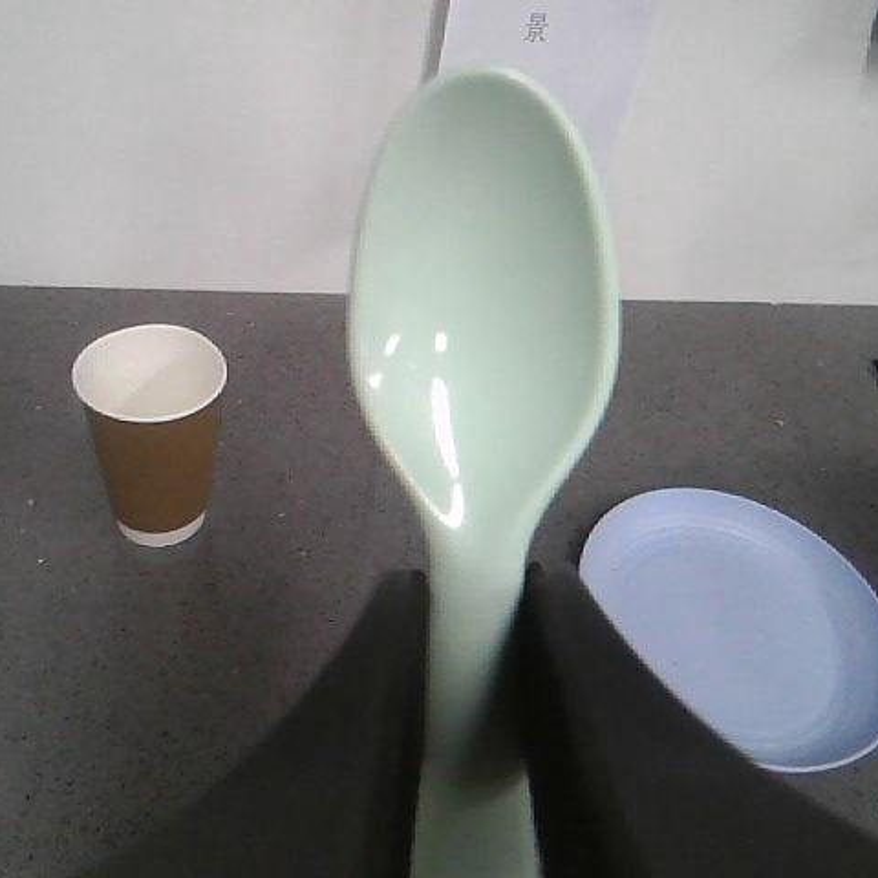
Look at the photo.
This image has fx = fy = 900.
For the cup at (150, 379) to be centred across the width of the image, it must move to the right.
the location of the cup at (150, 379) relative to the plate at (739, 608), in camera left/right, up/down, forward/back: 39.9cm to the left, 16.0cm up and 4.4cm back
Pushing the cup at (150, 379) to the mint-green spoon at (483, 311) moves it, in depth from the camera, closer
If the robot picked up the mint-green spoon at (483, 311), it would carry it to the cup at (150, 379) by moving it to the left in the frame.
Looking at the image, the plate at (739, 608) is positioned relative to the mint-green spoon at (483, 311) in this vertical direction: down.
